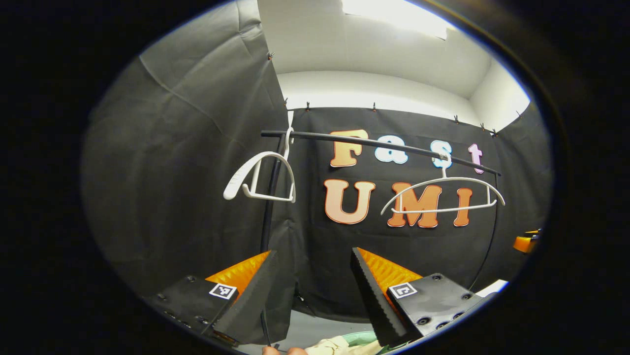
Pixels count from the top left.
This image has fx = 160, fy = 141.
| nearest to cam (pixel (290,101)|pixel (344,248)) | Pixel (344,248). |
| pixel (203,99) distance to camera | 12.0 in. |
| depth to pixel (439,185) | 30.5 in. |
| range pixel (258,95) to pixel (356,86) | 61.8 in. |
| measured distance pixel (290,101) to pixel (203,99) | 51.7 in. |
| camera range to pixel (374,88) | 62.5 in. |
| estimated depth of pixel (258,95) | 25.0 in. |
